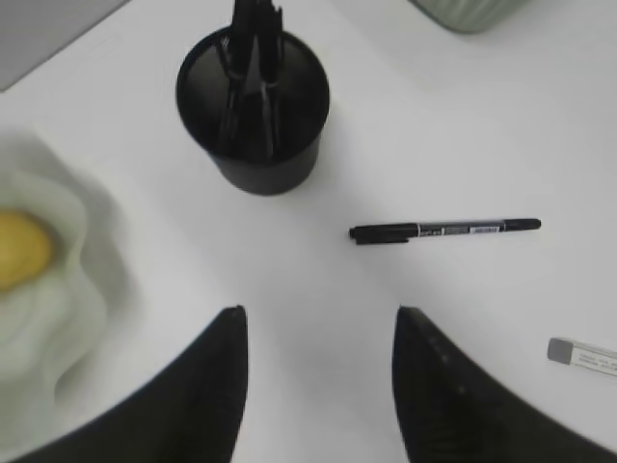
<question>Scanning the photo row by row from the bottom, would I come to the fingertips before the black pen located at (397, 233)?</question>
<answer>yes</answer>
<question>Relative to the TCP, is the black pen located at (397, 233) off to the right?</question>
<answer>yes</answer>
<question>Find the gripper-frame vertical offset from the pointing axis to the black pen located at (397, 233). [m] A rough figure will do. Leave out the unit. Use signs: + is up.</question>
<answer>-0.06</answer>
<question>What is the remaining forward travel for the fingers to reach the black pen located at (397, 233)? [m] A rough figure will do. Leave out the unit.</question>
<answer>0.21</answer>
